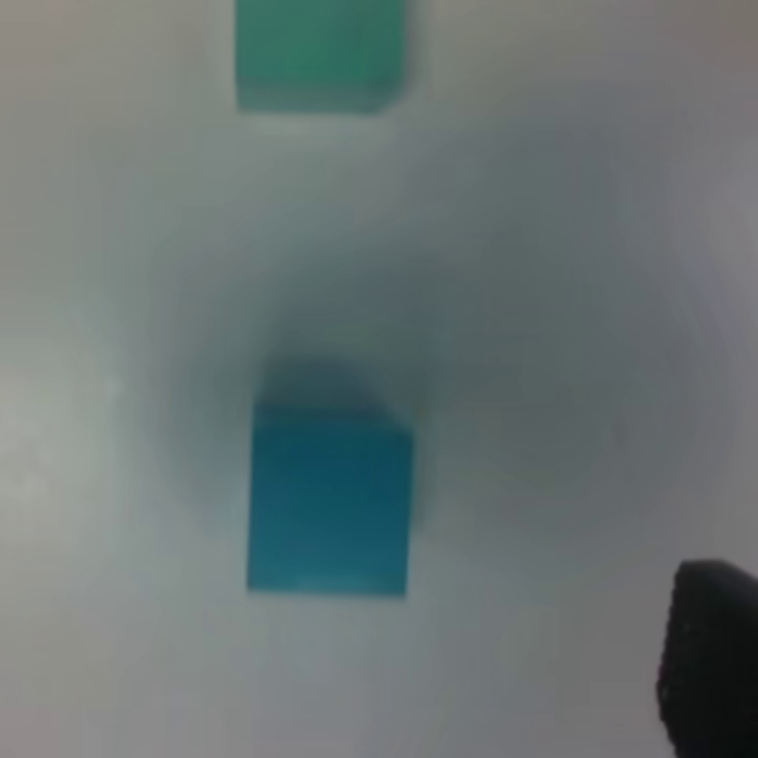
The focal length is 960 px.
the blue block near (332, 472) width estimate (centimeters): 4
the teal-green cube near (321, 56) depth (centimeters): 23
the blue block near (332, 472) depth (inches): 9
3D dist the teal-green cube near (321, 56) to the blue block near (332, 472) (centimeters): 10
